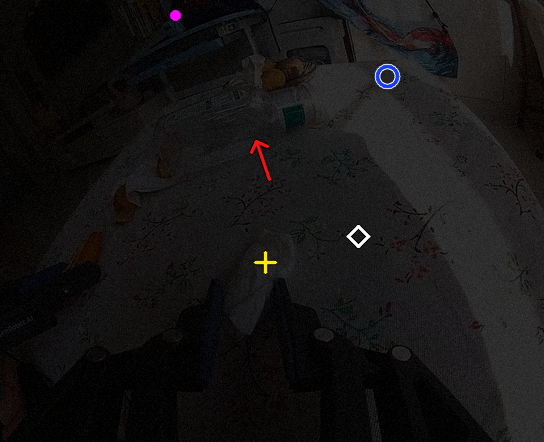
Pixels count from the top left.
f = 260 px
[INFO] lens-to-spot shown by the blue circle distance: 0.289m
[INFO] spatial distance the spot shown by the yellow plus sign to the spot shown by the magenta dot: 1.115m
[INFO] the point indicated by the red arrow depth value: 0.219m
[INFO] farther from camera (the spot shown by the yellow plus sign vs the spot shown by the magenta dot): the spot shown by the magenta dot
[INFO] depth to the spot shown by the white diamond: 0.139m
